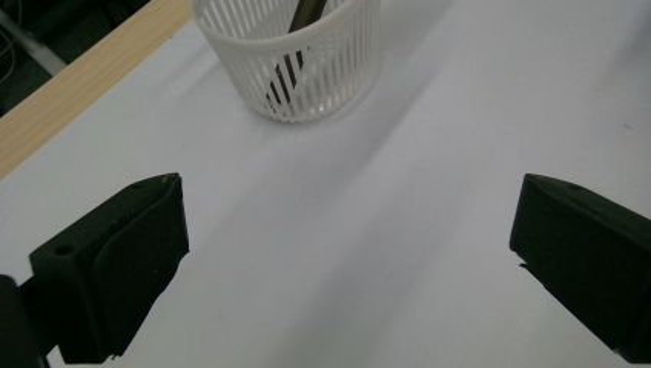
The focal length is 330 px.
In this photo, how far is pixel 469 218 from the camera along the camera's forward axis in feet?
0.73

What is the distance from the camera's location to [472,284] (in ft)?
0.67

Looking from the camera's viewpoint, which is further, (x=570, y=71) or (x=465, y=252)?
(x=570, y=71)

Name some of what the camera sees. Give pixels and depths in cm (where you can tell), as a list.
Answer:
- basket (307, 75): 21.5 cm
- comb (309, 13)

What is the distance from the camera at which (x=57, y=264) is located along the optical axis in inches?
2.18

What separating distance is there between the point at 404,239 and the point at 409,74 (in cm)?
14.2

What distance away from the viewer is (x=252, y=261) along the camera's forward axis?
224mm

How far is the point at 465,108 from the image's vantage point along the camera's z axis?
258mm

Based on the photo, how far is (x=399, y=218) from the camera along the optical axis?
8.91 inches

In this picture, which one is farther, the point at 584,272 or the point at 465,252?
the point at 465,252

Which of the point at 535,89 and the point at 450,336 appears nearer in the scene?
the point at 450,336

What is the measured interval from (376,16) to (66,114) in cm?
31.5

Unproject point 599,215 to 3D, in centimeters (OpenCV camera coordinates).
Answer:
(5.7, 0.7, 6.9)

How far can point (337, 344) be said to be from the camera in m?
0.20

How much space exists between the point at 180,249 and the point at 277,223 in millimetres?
146

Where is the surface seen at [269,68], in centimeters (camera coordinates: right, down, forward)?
(-3.4, -7.1, 20.3)

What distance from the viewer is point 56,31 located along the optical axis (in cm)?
141.1

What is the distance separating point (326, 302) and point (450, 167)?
0.418 ft
